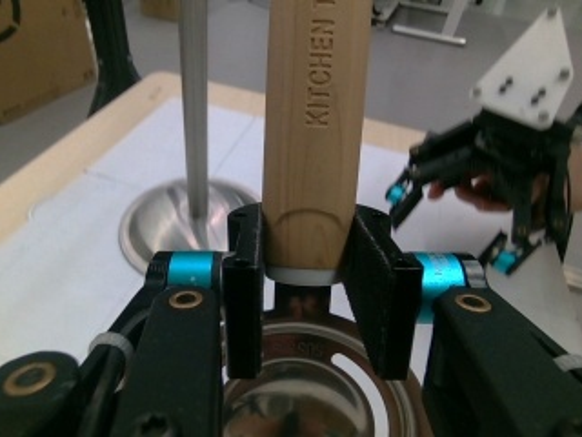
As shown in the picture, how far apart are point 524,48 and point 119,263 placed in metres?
0.347

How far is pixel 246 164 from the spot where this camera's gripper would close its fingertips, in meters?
0.361

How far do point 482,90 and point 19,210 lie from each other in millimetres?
432

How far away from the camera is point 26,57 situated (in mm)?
1463

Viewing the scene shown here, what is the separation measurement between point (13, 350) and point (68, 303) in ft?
0.157

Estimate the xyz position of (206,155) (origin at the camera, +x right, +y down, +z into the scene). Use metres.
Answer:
(-0.071, -0.052, 0.326)

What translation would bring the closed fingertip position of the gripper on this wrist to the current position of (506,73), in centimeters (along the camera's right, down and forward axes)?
(13.9, -10.3, 15.4)

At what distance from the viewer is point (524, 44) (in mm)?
268

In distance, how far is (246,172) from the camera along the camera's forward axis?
45.4 centimetres

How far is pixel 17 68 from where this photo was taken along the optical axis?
4.745 feet

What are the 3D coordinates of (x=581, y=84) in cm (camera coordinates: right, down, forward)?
(171.4, -79.3, 242.9)

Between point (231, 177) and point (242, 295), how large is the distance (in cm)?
37.9

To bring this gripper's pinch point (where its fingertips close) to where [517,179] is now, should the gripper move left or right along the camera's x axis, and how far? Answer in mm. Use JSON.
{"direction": "right", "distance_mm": 166}

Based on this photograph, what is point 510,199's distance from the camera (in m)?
0.306

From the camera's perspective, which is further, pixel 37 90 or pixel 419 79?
pixel 419 79

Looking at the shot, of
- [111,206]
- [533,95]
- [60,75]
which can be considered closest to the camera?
[533,95]

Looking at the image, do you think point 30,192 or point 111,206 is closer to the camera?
point 111,206

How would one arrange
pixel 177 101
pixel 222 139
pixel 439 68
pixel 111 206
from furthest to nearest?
1. pixel 439 68
2. pixel 177 101
3. pixel 222 139
4. pixel 111 206

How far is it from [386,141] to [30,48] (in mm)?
1550

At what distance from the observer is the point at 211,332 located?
6.2cm

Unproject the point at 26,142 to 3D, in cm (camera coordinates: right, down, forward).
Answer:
(-99.9, -28.5, 142.3)

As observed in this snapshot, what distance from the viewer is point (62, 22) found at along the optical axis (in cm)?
154.3

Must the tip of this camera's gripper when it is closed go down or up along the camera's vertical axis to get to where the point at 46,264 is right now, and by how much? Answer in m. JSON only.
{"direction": "down", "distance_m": 0.032}

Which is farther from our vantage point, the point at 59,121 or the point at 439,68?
the point at 439,68

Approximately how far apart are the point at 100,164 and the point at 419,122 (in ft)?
5.439

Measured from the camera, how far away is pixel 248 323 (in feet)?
0.246

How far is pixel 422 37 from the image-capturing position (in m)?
2.731
